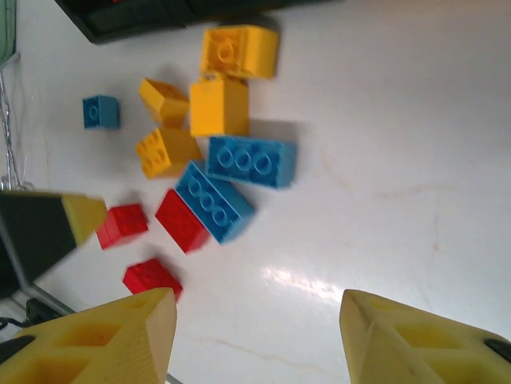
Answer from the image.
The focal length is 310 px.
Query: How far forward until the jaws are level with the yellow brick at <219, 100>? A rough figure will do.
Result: 6 inches
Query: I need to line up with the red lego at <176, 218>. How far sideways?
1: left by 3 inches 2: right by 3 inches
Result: 1
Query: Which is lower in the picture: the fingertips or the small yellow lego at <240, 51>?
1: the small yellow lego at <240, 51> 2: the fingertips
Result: 2
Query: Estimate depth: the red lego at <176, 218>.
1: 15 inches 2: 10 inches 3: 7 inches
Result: 2
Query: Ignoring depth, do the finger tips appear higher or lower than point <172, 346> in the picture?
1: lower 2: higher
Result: 2
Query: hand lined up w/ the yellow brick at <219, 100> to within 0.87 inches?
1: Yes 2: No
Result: 2
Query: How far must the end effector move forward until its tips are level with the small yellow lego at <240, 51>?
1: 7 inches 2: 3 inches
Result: 1
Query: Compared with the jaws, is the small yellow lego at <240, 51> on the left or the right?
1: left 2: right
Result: 1
